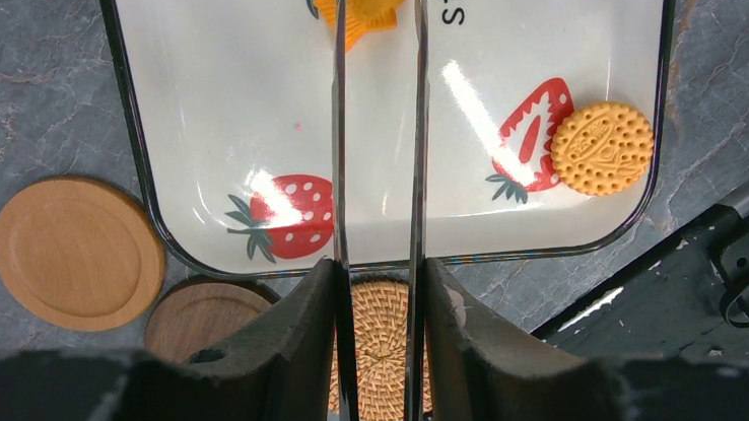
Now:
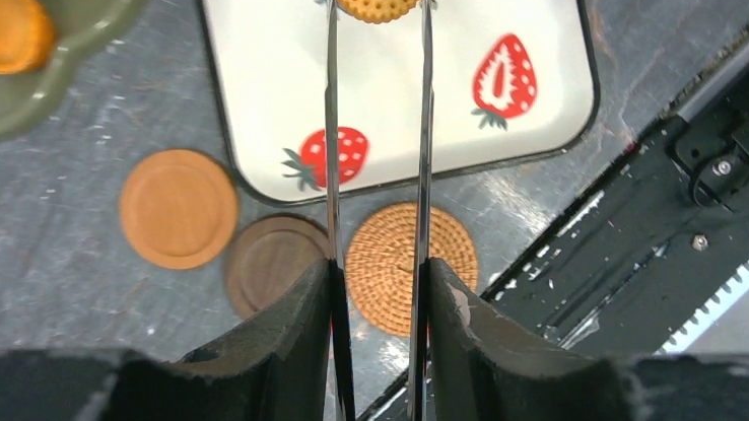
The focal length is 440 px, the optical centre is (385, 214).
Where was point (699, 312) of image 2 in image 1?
out of view
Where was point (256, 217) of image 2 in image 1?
[187, 275]
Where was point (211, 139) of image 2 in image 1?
[124, 167]
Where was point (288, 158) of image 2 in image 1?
[234, 208]
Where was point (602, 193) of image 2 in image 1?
[620, 289]
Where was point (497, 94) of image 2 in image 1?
[524, 159]
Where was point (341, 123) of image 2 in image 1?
[310, 170]
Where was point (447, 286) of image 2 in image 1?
on the gripper
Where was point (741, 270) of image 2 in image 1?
hidden
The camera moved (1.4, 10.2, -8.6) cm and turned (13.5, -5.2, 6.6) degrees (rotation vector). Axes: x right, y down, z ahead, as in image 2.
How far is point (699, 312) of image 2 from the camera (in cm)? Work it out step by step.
Match in image 1: out of view, so can't triangulate
Estimated depth ≈ 31.9 cm
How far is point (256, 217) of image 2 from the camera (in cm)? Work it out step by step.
Match in image 1: (187, 275)
Lens distortion: small
With the camera's turn undone = (187, 275) rotated by (-13.5, 5.2, -6.6) degrees = (236, 403)
Parallax in y = 403 - 217 = 186 px
Pixels from centre = 403 - 214 = 189 px
Depth = (focal length × move down - pixels from centre × move ahead) / parallax = (440 × 10.2 - 189 × (-8.6)) / 186 = (4488 - (-1625.4)) / 186 = 6113.4 / 186 = 32.9 cm
